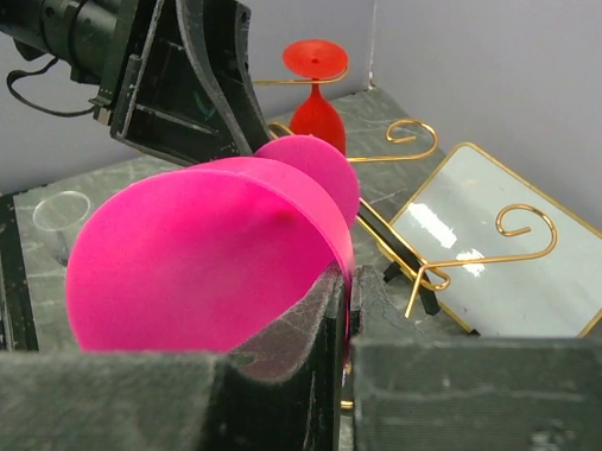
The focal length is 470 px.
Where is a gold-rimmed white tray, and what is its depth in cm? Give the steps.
Position in the image: (558, 293)
Endpoints: (413, 196), (594, 323)
Apparent size = sqrt((594 - 413)^2 + (323 - 196)^2) = 221 px
Actual size: about 29.6 cm
Depth = focal length * actual size / apparent size = 470 * 29.6 / 221 = 63.0 cm
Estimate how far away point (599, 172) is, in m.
0.608
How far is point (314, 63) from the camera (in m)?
0.528
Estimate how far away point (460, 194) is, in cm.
67.9
